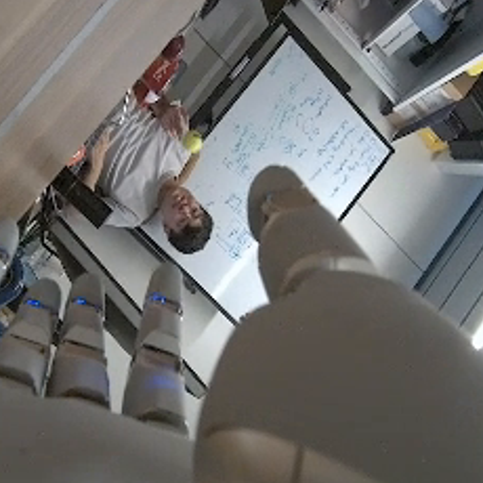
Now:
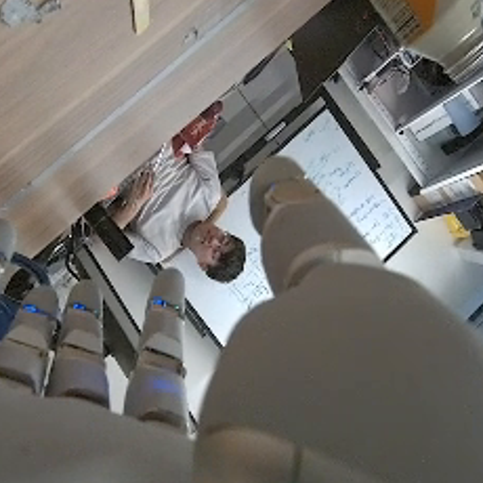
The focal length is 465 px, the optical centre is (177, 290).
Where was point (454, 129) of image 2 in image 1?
[422, 37]
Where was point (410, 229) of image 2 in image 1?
[387, 150]
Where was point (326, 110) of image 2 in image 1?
[289, 37]
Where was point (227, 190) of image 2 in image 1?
[199, 136]
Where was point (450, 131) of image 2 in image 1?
[418, 40]
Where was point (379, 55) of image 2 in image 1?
out of view
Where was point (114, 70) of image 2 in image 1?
out of view
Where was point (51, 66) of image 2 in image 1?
out of view
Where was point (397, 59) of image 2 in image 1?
out of view
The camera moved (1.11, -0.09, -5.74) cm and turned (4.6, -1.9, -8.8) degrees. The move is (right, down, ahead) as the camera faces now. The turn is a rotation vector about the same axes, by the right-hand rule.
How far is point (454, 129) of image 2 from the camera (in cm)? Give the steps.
Match in image 1: (422, 37)
Lens distortion: small, but non-square pixels can throw off triangulation
Depth by eye ≈ 234.2 cm
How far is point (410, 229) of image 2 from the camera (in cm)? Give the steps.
Match in image 1: (387, 150)
Lens distortion: small, but non-square pixels can throw off triangulation
Depth by eye ≈ 257.2 cm
